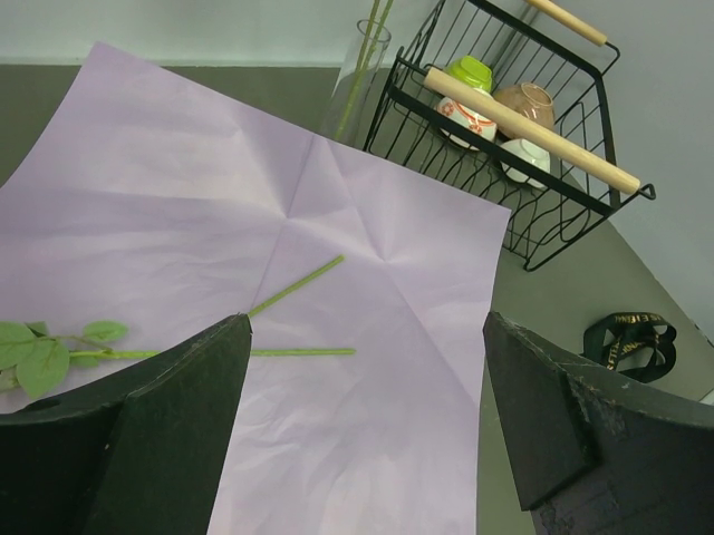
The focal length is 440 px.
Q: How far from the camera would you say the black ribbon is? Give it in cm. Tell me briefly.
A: Looking through the camera, the black ribbon is about 60.8cm away.
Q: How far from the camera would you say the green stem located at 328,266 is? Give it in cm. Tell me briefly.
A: Looking through the camera, the green stem located at 328,266 is about 50.7cm away.
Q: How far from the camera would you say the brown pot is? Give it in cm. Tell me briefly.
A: Looking through the camera, the brown pot is about 75.2cm away.
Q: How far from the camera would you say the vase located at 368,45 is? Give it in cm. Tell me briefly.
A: Looking through the camera, the vase located at 368,45 is about 41.2cm away.
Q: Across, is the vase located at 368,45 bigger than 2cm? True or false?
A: true
